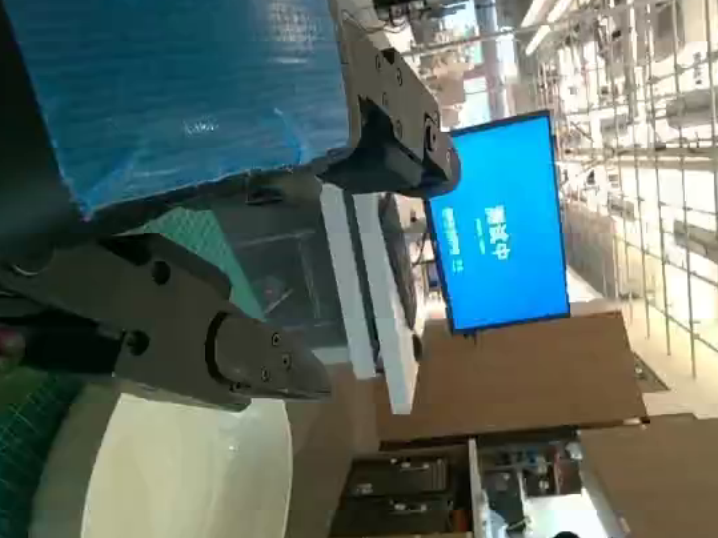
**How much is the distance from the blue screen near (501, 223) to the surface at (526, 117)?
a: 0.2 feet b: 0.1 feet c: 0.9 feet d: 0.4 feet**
c

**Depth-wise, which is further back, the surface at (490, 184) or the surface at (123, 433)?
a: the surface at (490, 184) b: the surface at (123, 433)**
a

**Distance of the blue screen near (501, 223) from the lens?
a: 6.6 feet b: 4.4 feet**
b

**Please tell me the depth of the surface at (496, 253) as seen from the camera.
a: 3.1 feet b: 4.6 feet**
b

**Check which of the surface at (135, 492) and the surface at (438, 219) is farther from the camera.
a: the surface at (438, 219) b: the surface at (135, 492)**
a

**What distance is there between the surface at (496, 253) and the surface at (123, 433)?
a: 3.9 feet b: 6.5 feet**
a

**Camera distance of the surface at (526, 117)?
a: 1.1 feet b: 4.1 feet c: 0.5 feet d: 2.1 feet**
b

